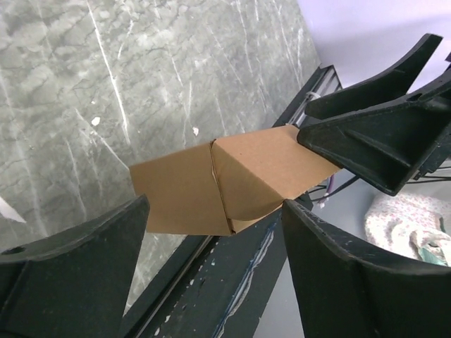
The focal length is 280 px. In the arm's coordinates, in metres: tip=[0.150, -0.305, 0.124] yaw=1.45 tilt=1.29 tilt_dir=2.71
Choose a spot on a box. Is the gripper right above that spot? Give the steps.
Box: pixel (225, 179)
Where the gripper would land: (117, 217)
Gap right in the picture ≈ 0.012 m
Gap up in the picture ≈ 0.016 m
Picture right, in the arm's axes = (cos(yaw), sin(yaw)) = (cos(1.45), sin(1.45)) = (0.121, 0.993)
Picture up, in the arm's axes = (-sin(yaw), cos(yaw)) = (-0.993, 0.121)
Move = gap right · picture right + gap up · picture up = 0.012 · (0.121, 0.993) + 0.016 · (-0.993, 0.121) = (-0.014, 0.014) m
Goal = tip + move = (0.150, -0.305) + (-0.014, 0.014) = (0.136, -0.291) m
Distance to move = √((-0.014)² + 0.014²) = 0.01980 m
Lined up (within 0.02 m)? 0.01980 < 0.02, so yes
